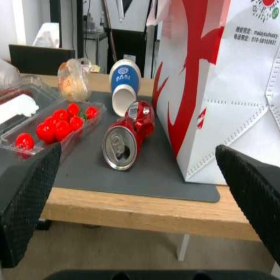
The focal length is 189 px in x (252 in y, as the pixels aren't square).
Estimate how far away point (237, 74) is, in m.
0.229
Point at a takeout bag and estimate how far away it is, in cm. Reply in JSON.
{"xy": [241, 78], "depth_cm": 23.0}
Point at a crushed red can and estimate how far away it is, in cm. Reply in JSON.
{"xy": [127, 134], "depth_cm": 28.1}
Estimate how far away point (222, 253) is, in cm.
112.4
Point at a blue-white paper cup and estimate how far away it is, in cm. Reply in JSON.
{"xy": [124, 87], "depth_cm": 44.2}
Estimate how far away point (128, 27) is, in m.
2.592
